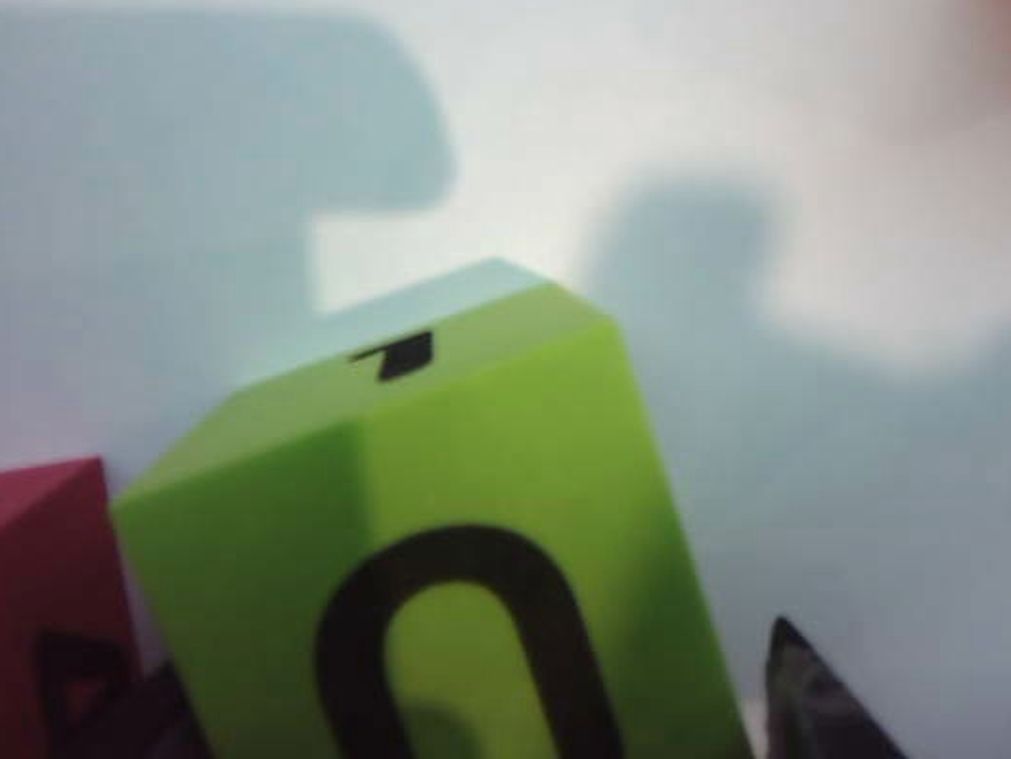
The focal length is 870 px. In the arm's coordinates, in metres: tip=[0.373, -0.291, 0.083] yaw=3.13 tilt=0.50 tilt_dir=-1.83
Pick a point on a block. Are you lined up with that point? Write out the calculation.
Block: at (412, 549)
Spot straight below the gripper: (503, 649)
Offset right in the picture ≈ -0.009 m
Offset up in the picture ≈ 0.014 m
Picture right, in the arm's axes = (cos(yaw), sin(yaw)) = (cos(3.13), sin(3.13)) = (-1.000, 0.012)
Picture up, in the arm's axes = (-sin(yaw), cos(yaw)) = (-0.012, -1.000)
Move = offset right * picture right + offset up * picture up = -0.009 * (-1.000, 0.012) + 0.014 * (-0.012, -1.000) = (0.009, -0.014) m
Goal = tip + move = (0.373, -0.291) + (0.009, -0.014) = (0.382, -0.305) m
Length of the move = sqrt(0.009^2 + (-0.014)^2) = 0.017 m
Lined up (within 0.02 m)? 0.017 < 0.02, so yes
